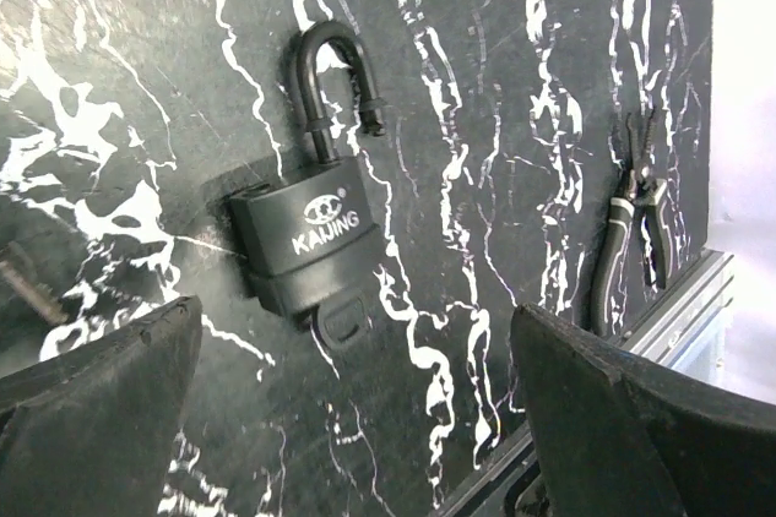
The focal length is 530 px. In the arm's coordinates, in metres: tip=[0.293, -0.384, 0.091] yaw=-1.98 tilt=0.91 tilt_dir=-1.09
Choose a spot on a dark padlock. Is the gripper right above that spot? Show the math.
Dark padlock: pixel (304, 240)
Going straight down, the gripper lands at: (228, 259)
Offset right in the image ≈ 0.019 m
Offset up in the image ≈ 0.009 m
Image right, in the arm's axes = (cos(yaw), sin(yaw)) = (cos(-1.98), sin(-1.98)) = (-0.398, -0.917)
Image up, in the arm's axes = (-sin(yaw), cos(yaw)) = (0.917, -0.398)
Move = offset right * image right + offset up * image up = 0.019 * (-0.398, -0.917) + 0.009 * (0.917, -0.398) = (0.001, -0.021) m
New position = tip + move = (0.293, -0.384) + (0.001, -0.021) = (0.294, -0.405) m
Distance to move = sqrt(0.001^2 + (-0.021)^2) = 0.021 m
Lined up (within 0.02 m)? 0.021 >= 0.02, so no
